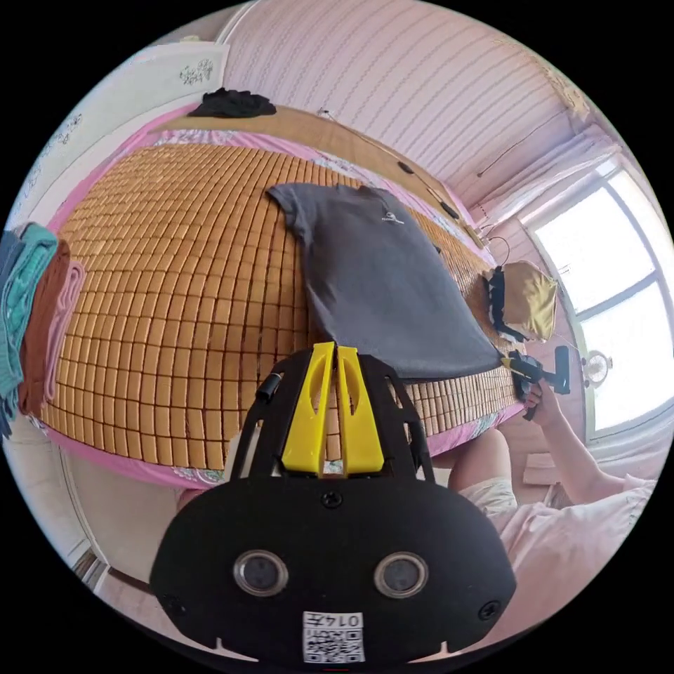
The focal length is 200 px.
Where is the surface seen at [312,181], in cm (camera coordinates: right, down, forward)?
(-11.1, -65.2, 63.3)

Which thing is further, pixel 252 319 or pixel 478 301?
pixel 478 301

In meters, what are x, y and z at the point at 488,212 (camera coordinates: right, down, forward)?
(2.058, -1.816, 1.899)

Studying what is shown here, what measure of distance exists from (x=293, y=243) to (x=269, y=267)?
0.361 ft

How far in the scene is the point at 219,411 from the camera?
0.299 metres

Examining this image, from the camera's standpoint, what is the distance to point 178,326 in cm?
30.3

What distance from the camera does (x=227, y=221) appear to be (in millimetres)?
418

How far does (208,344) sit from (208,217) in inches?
14.20

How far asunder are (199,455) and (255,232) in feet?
1.716

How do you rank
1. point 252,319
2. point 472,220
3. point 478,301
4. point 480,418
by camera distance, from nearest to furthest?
point 252,319 → point 480,418 → point 478,301 → point 472,220

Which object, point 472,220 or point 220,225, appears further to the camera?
point 472,220

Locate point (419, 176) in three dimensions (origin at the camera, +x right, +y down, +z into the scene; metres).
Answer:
(0.762, -1.599, 1.395)

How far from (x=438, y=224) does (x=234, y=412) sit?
1446 mm

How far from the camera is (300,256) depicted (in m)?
0.479

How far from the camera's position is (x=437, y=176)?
182.8 cm

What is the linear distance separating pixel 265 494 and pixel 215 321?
1.244 ft

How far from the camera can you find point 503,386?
852 millimetres

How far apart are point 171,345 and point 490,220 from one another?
3325 mm

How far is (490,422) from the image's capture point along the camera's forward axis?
733 millimetres

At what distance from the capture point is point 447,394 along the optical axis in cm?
58.7

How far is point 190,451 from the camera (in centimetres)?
25.3

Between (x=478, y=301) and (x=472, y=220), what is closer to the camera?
(x=478, y=301)

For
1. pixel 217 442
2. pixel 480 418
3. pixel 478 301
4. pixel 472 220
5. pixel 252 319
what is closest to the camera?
pixel 217 442
